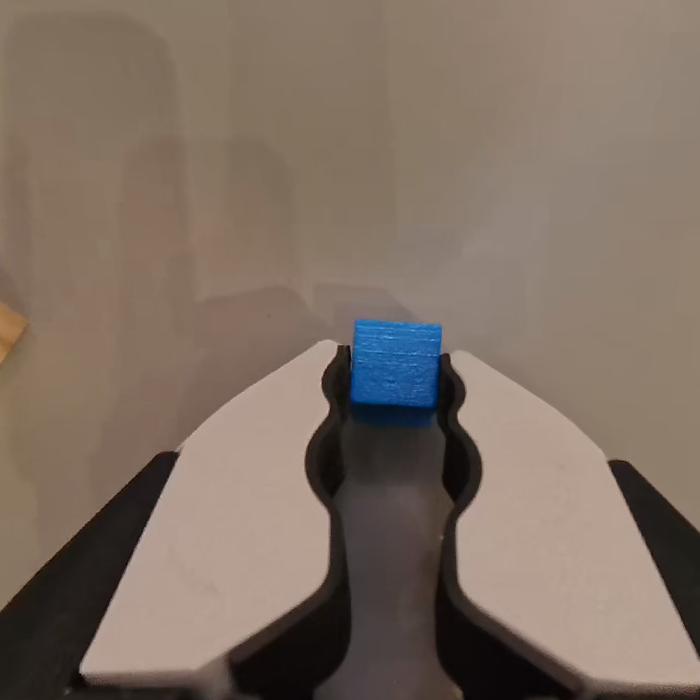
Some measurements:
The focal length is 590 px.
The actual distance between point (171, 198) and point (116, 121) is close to 3.4 cm.
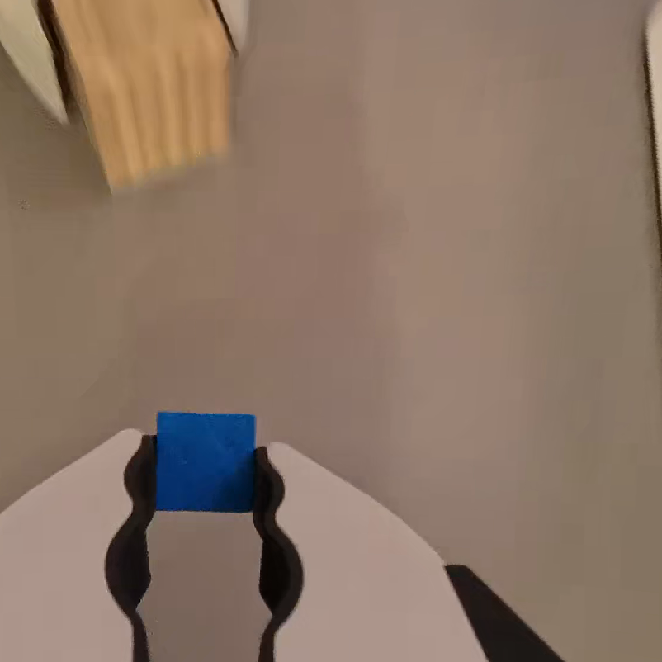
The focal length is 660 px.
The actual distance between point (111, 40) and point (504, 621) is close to 20.9 cm.
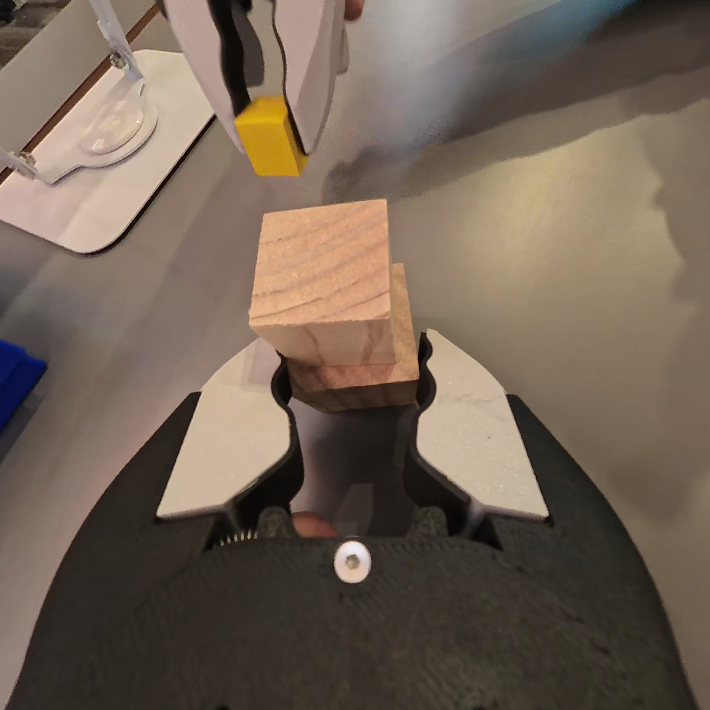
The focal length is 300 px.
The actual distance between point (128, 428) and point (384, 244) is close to 18.6 cm.
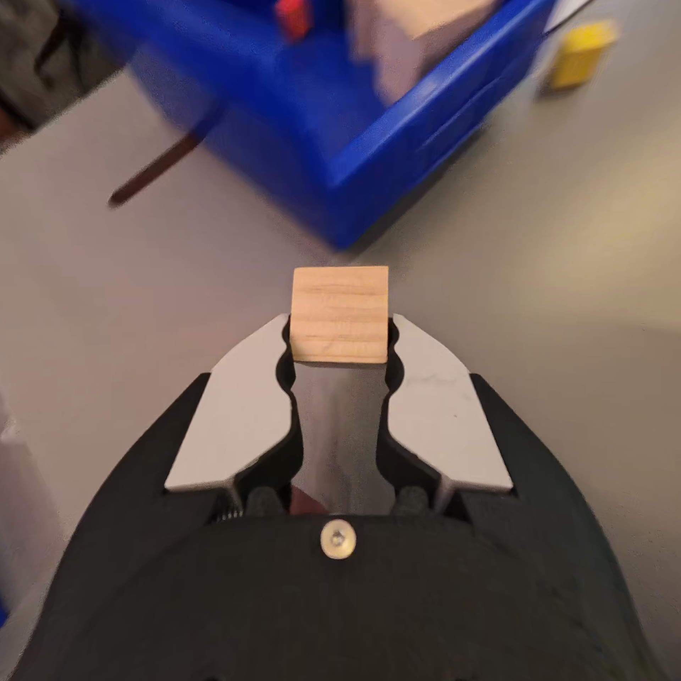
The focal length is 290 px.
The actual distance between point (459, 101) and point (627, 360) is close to 18.2 cm.
